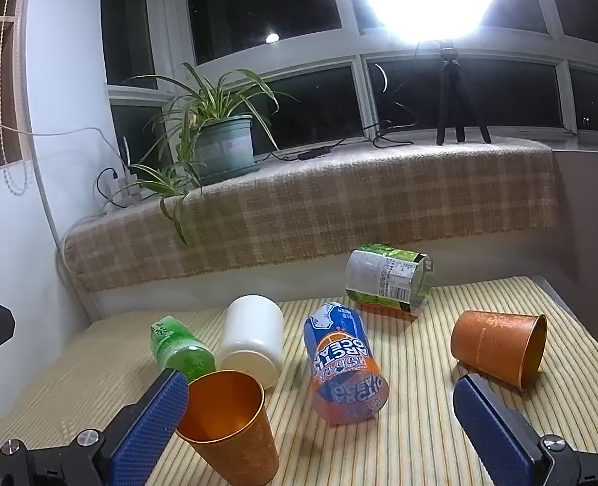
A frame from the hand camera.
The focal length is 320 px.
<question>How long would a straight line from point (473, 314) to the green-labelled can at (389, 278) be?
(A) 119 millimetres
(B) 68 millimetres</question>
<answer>(A) 119 millimetres</answer>
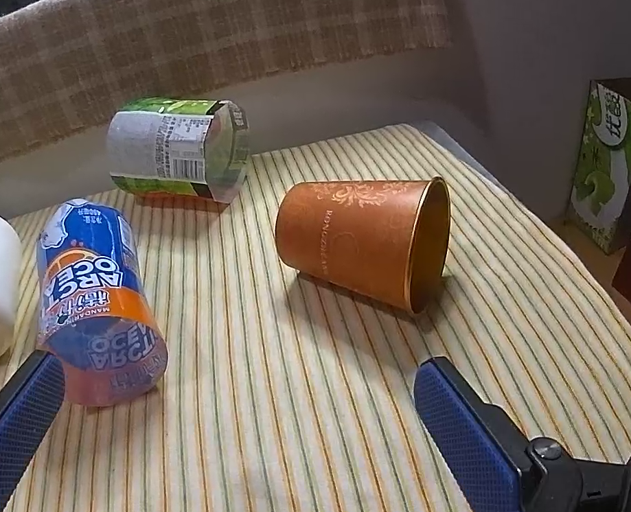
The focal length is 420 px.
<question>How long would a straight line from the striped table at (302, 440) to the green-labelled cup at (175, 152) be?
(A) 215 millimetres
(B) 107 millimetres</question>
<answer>(A) 215 millimetres</answer>
